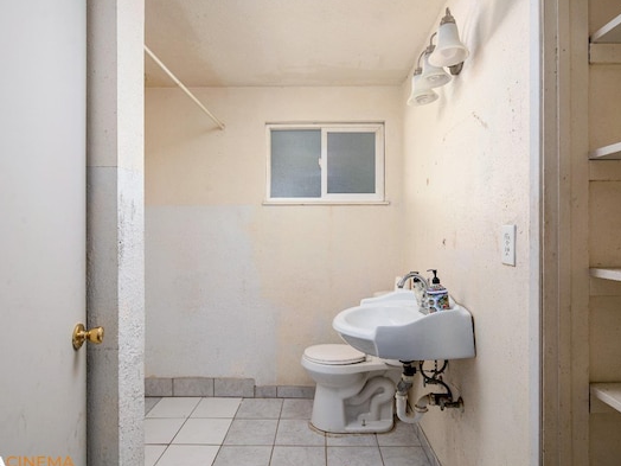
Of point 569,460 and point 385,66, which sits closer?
point 569,460

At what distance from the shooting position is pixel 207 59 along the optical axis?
6.98ft

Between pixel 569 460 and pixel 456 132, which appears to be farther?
pixel 456 132

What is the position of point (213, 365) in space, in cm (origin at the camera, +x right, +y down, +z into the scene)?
(-73, 100, 247)

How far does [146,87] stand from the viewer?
250cm

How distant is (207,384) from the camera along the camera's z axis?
246cm

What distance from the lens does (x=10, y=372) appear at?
26.0 inches

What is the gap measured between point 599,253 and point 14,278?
52.2 inches

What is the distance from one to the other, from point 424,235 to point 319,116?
47.7 inches

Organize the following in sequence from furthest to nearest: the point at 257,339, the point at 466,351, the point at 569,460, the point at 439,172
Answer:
1. the point at 257,339
2. the point at 439,172
3. the point at 466,351
4. the point at 569,460

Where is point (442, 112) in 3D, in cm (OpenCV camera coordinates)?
(64, -58, 160)

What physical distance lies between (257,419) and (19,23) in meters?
2.24

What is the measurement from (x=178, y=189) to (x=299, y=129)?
40.3 inches

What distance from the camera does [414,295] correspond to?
5.67ft

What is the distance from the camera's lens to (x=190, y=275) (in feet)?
8.18

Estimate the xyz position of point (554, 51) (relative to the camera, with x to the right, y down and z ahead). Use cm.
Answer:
(60, -45, 82)

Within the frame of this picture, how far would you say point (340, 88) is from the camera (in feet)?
8.15

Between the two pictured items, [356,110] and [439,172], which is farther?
[356,110]

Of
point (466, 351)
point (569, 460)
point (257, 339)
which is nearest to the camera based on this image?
point (569, 460)

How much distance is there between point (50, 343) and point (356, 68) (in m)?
2.18

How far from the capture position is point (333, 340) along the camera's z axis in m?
2.45

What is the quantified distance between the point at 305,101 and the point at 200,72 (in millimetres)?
753

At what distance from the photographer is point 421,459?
176 centimetres
